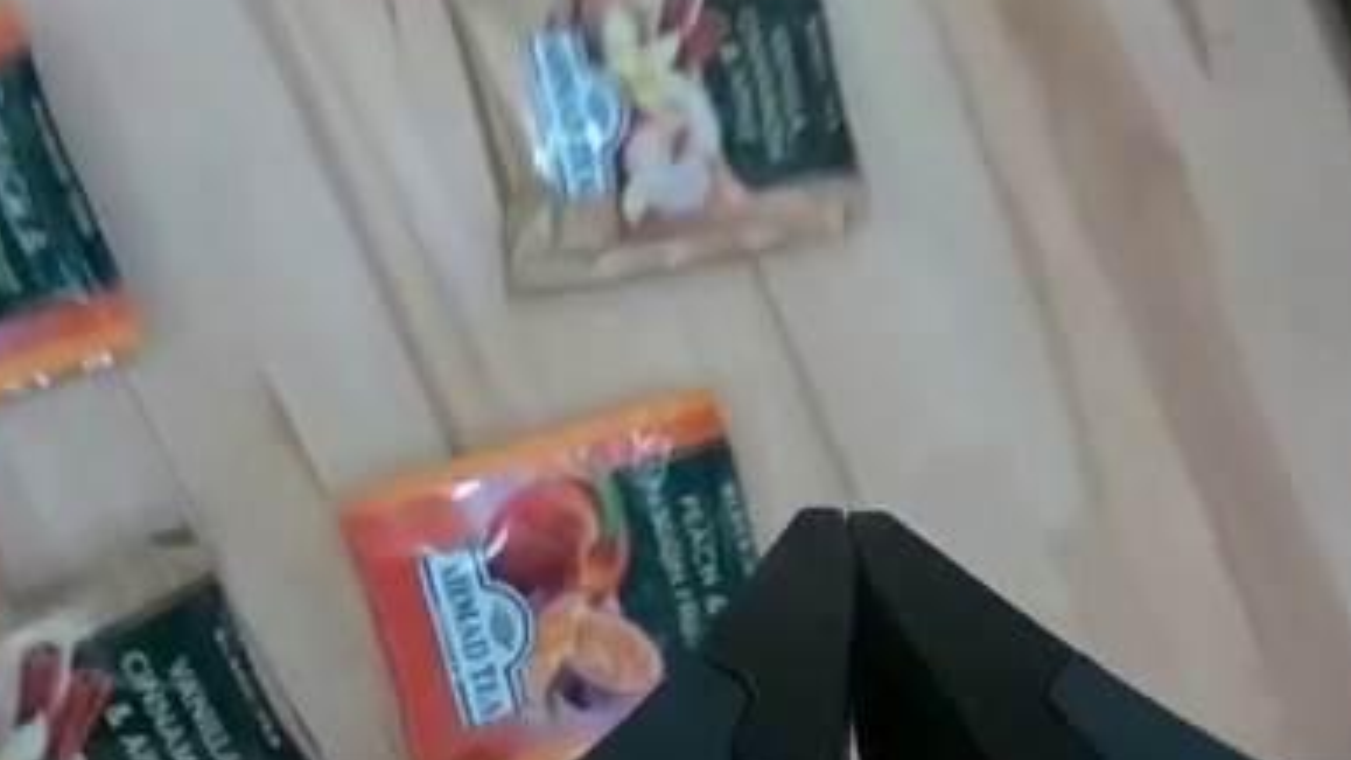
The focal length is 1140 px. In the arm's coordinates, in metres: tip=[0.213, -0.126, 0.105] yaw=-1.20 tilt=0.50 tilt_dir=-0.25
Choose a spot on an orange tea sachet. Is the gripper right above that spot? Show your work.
Orange tea sachet: pixel (558, 555)
Where the gripper would land: (603, 467)
Gap right in the picture ≈ -0.009 m
Gap up in the picture ≈ -0.017 m
Picture right, in the arm's axes = (cos(yaw), sin(yaw)) = (cos(-1.20), sin(-1.20)) = (0.362, -0.932)
Picture up, in the arm's axes = (-sin(yaw), cos(yaw)) = (0.932, 0.362)
Move = gap right · picture right + gap up · picture up = -0.009 · (0.362, -0.932) + (-0.017) · (0.932, 0.362) = (-0.019, 0.002) m
New position = tip + move = (0.213, -0.126) + (-0.019, 0.002) = (0.194, -0.124) m
Distance to move = √((-0.019)² + 0.002²) = 0.019 m
Lined up (within 0.02 m)? 0.019 < 0.02, so yes
